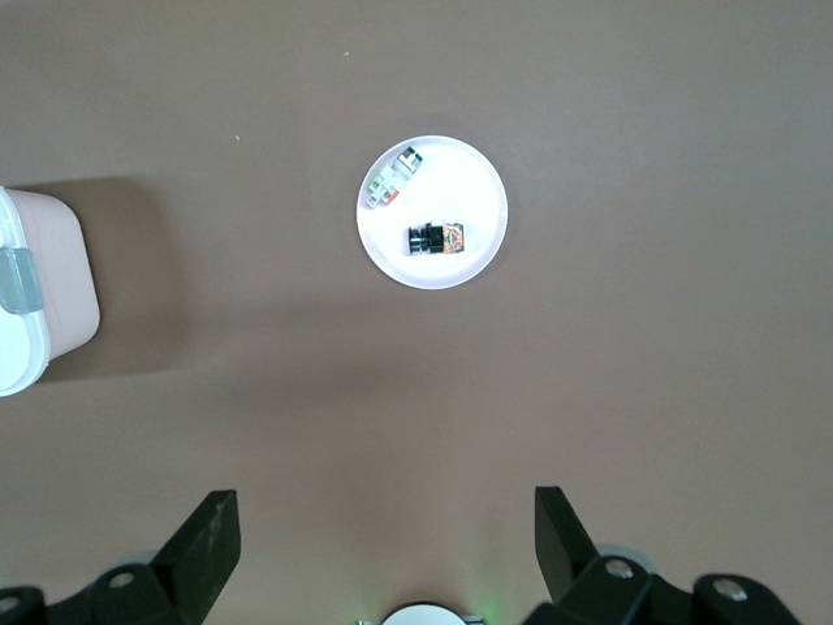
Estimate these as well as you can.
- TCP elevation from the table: 49.5cm
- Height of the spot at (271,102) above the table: 0.0cm
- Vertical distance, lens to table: 64.4cm
